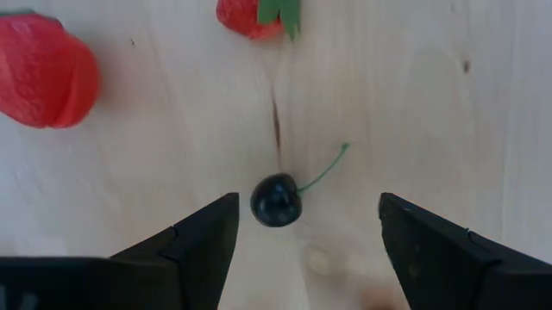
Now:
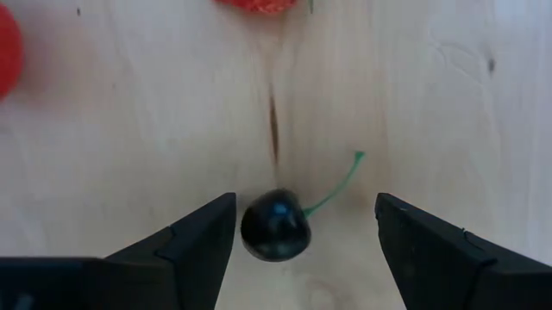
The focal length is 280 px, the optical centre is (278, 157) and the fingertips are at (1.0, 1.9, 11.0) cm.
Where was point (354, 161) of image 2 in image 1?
[342, 150]
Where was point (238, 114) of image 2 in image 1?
[249, 116]
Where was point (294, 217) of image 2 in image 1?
[288, 196]
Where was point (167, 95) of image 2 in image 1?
[197, 102]
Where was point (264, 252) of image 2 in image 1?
[267, 221]
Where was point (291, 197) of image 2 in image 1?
[287, 180]
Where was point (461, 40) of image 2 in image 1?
[437, 45]
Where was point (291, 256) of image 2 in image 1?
[287, 223]
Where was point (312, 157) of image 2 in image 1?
[308, 147]
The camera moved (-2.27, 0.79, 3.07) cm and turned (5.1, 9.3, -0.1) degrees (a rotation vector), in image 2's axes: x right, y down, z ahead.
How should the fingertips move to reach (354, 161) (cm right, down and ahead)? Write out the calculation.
In image 1: (342, 150)
Lens distortion: small
Corrected for the turn = (342, 150) rotated by (-5.1, -9.3, 0.1) degrees = (296, 175)
Disparity in x = 296 − 354 = -58 px
Pixels from centre = 296 − 278 = 18 px
Depth = (focal length × move right − pixels from centre × move ahead) ÷ disparity = (280 × (-2.27) − 18 × 3.07) ÷ (-58) = (-635.6 − 55.26) ÷ (-58) = -690.86 ÷ (-58) = 11.9 cm
Right of the camera = (x − centre x) × depth ÷ focal length = (354 − 278) × 11.9 ÷ 280 = 3.2 cm
Down from the camera = (y − centre y) × depth ÷ focal length = (161 − 157) × 11.9 ÷ 280 = 0.2 cm
From the fingertips = (right, down, depth) − fingertips = (3.2, 0.2, 11.9) − (1.0, 1.9, 11.0) = (2.2, -1.7, 0.9) cm
If I closed now, would that point be between the fingertips? maybe
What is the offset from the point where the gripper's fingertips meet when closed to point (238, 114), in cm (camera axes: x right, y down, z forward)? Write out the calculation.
In image 1: (249, 116)
Lens distortion: small
Corrected for the turn = (249, 116) rotated by (-5.1, -9.3, 0.1) degrees = (202, 140)
Disparity in x = 202 − 238 = -36 px
Pixels from centre = 202 − 278 = -76 px
Depth = (focal length × move right − pixels from centre × move ahead) ÷ disparity = (280 × (-2.27) − (-76) × 3.07) ÷ (-36) = (-635.6 − (-233.32)) ÷ (-36) = -402.28 ÷ (-36) = 11.2 cm
Right of the camera = (x − centre x) × depth ÷ focal length = (238 − 278) × 11.2 ÷ 280 = -1.6 cm
Down from the camera = (y − centre y) × depth ÷ focal length = (114 − 157) × 11.2 ÷ 280 = -1.7 cm
From the fingertips = (right, down, depth) − fingertips = (-1.6, -1.7, 11.2) − (1.0, 1.9, 11.0) = (-2.6, -3.6, 0.2) cm
If I closed now, would that point be between the fingertips? no
